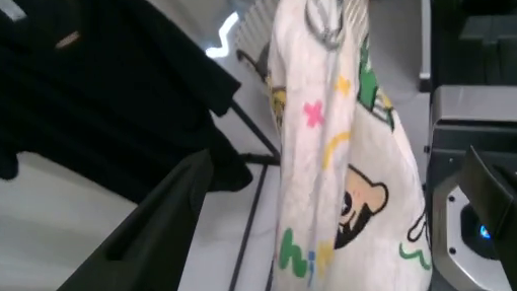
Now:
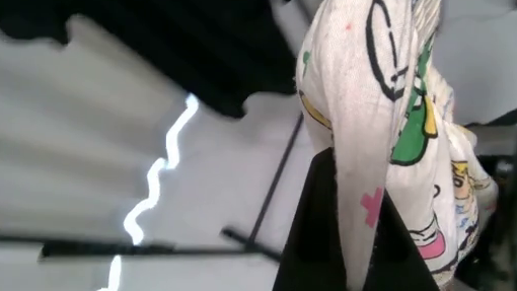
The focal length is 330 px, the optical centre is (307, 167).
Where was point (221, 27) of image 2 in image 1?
[166, 144]
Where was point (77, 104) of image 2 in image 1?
[20, 231]
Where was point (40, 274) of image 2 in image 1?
out of view
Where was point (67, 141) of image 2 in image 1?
[6, 272]
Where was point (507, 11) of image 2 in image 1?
[413, 95]
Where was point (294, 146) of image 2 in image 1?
[250, 237]
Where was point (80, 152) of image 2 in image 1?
[21, 282]
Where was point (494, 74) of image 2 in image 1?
[415, 145]
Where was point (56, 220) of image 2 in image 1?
out of view
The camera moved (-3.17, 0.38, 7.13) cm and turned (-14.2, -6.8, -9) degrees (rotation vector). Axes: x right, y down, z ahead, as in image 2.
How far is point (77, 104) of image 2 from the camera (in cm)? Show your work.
In image 1: (20, 231)
Lens distortion: small
Without the rotation = (20, 231) rotated by (14.2, 6.8, 9) degrees = (83, 108)
Parallax in x = 83 − 77 = 6 px, too small to triangulate
Depth by eye ≈ 107.2 cm
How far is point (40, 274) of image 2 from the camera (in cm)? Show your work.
In image 1: out of view, so can't triangulate
Depth by eye ≈ 111.6 cm
